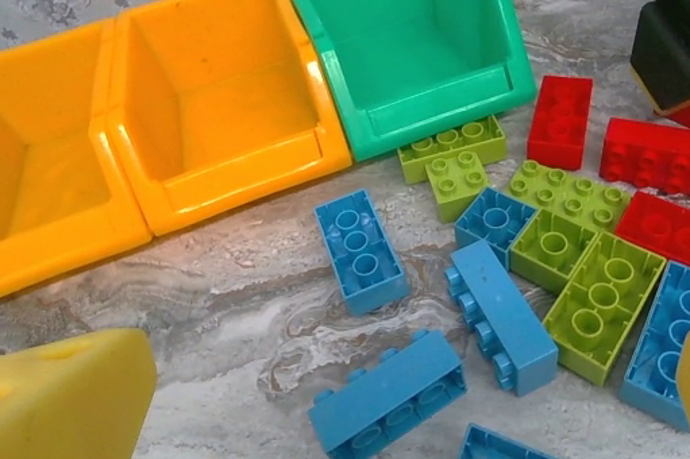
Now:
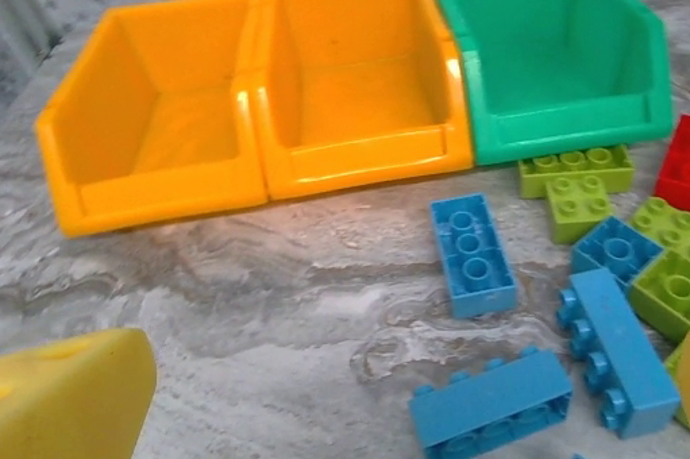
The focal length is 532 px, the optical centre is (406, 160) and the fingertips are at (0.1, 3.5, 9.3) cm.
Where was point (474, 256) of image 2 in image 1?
[362, 252]
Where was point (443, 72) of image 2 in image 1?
[306, 76]
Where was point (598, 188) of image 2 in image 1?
[474, 162]
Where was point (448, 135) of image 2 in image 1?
[322, 138]
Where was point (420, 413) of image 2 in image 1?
[320, 420]
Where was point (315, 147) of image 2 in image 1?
[189, 175]
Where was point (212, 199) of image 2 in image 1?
[93, 247]
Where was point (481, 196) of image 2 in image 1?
[364, 191]
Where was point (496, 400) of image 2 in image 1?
[390, 390]
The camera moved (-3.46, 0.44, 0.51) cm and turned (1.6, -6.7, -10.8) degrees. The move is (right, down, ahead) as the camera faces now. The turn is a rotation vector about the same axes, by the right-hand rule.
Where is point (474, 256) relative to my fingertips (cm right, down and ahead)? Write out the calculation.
Same point in image 1: (362, 252)
Lens distortion: small
Corrected for the turn = (362, 252) rotated by (-1.6, 6.7, 10.8) degrees = (406, 263)
Shift in x = 406 - 474 = -68 px
Pixels from centre = 406 - 406 = 0 px
Depth = (focal length * move right - pixels from centre * move ahead) / shift = (532 * (-3.46) - 0 * 0.51) / (-68) = (-1840.72 - 0) / (-68) = -1840.72 / (-68) = 27.1 cm
Right of the camera = (x - centre x) * depth / focal length = (474 - 406) * 27.1 / 532 = 3.5 cm
Down from the camera = (y - centre y) * depth / focal length = (256 - 160) * 27.1 / 532 = 4.9 cm
From the fingertips = (right, down, depth) - fingertips = (3.5, 4.9, 27.1) - (0.1, 3.5, 9.3) = (3.4, 1.4, 17.8) cm
Would the fingertips close on that exact spot? no
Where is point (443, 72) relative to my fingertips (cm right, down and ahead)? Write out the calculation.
Same point in image 1: (306, 76)
Lens distortion: small
Corrected for the turn = (306, 76) rotated by (-1.6, 6.7, 10.8) degrees = (385, 81)
Shift in x = 385 - 443 = -58 px
Pixels from centre = 385 - 406 = -21 px
Depth = (focal length * move right - pixels from centre * move ahead) / shift = (532 * (-3.46) - (-21) * 0.51) / (-58) = (-1840.72 - (-10.71)) / (-58) = -1830.01 / (-58) = 31.6 cm
Right of the camera = (x - centre x) * depth / focal length = (443 - 406) * 31.6 / 532 = 2.2 cm
Down from the camera = (y - centre y) * depth / focal length = (72 - 160) * 31.6 / 532 = -5.2 cm
From the fingertips = (right, down, depth) - fingertips = (2.2, -5.2, 31.6) - (0.1, 3.5, 9.3) = (2.1, -8.7, 22.3) cm
Would the fingertips close on that exact spot? no
